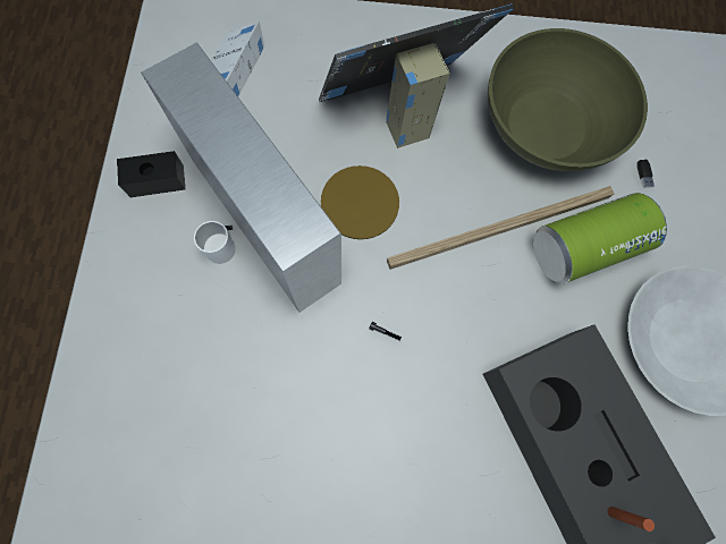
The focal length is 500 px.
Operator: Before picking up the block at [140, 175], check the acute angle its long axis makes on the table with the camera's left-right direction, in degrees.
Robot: 10
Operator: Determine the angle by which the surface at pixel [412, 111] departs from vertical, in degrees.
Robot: 0
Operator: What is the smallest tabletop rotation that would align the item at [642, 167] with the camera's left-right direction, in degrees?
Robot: 86
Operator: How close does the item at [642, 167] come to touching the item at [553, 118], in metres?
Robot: 0.05
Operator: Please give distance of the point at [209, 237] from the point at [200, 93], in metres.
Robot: 0.17
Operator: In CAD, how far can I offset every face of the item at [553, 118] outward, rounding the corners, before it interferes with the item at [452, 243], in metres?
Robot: 0.03
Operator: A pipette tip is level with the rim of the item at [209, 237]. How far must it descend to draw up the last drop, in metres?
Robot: 0.03
